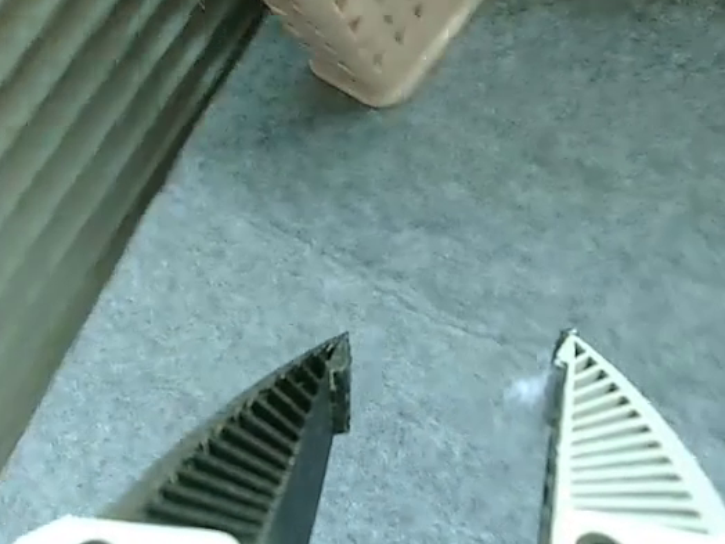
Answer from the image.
Prompt: How far from the camera would you say the spot at pixel (x=444, y=391) is in mm? Use a full sentence.
Response: The spot at pixel (x=444, y=391) has a depth from the camera of 271 mm.

Prompt: distance from the spot at pixel (x=410, y=161) to the spot at pixel (x=74, y=236) in mm? Use a full sentence.
Response: Between the spot at pixel (x=410, y=161) and the spot at pixel (x=74, y=236), the distance is 191 mm.

Prompt: How far does the camera sit from the spot at pixel (x=410, y=161) in mm? Use a full sentence.
Response: The estimated depth of the spot at pixel (x=410, y=161) from the camera is 302 mm.

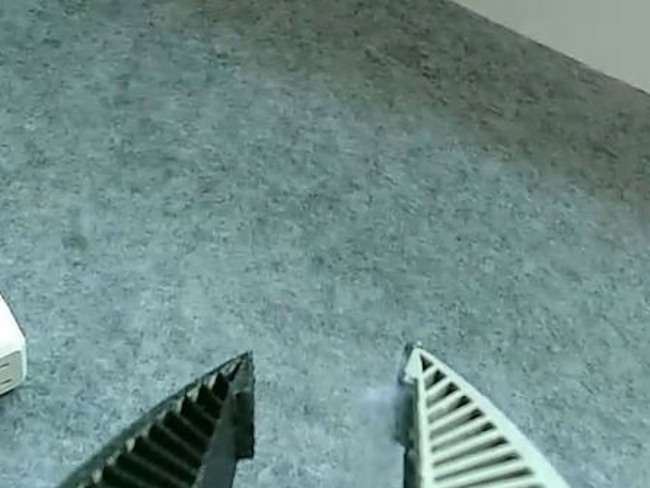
Prompt: How far from the camera would you say the spot at pixel (x=472, y=126) is in mm? Use a full sentence.
Response: The spot at pixel (x=472, y=126) has a depth from the camera of 324 mm.

Prompt: distance from the spot at pixel (x=145, y=257) to the spot at pixel (x=3, y=379) in mm? Use a full sentence.
Response: Between the spot at pixel (x=145, y=257) and the spot at pixel (x=3, y=379), the distance is 63 mm.

Prompt: How far does the camera sit from the spot at pixel (x=145, y=257) in mm? Use a full sentence.
Response: The estimated depth of the spot at pixel (x=145, y=257) from the camera is 220 mm.

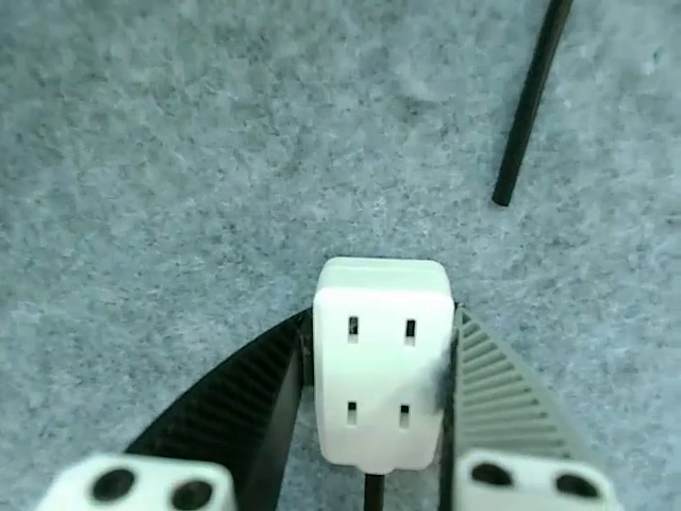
Prompt: How far from the camera would you say the spot at pixel (x=94, y=67) is in mm? Use a full sentence.
Response: The spot at pixel (x=94, y=67) has a depth from the camera of 102 mm.

Prompt: distance from the spot at pixel (x=94, y=67) to the outlet block located at (x=382, y=367) in mm? Use a full sentence.
Response: Between the spot at pixel (x=94, y=67) and the outlet block located at (x=382, y=367), the distance is 89 mm.

Prompt: How far does the camera sit from the outlet block located at (x=382, y=367) in mm? Use a full sentence.
Response: The estimated depth of the outlet block located at (x=382, y=367) from the camera is 106 mm.

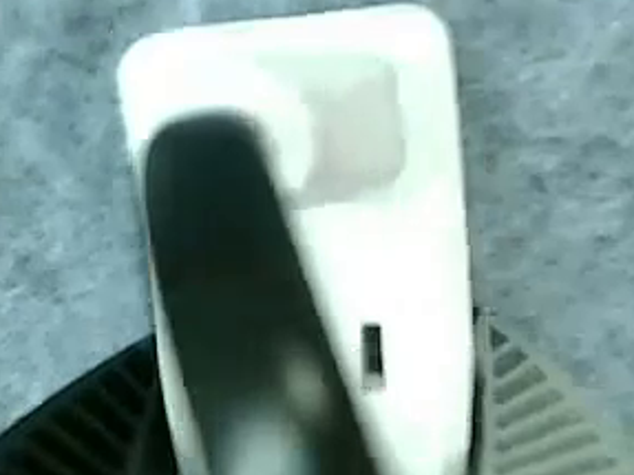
Prompt: How far from the camera would you say the spot at pixel (x=615, y=230) is in mm? Use a full sentence.
Response: The spot at pixel (x=615, y=230) has a depth from the camera of 119 mm.

Prompt: distance from the spot at pixel (x=51, y=7) to the spot at pixel (x=25, y=347) in mm? Use a full sentence.
Response: Between the spot at pixel (x=51, y=7) and the spot at pixel (x=25, y=347), the distance is 44 mm.

Prompt: How far does the camera sit from the spot at pixel (x=546, y=1) in mm? Use a full sentence.
Response: The estimated depth of the spot at pixel (x=546, y=1) from the camera is 103 mm.

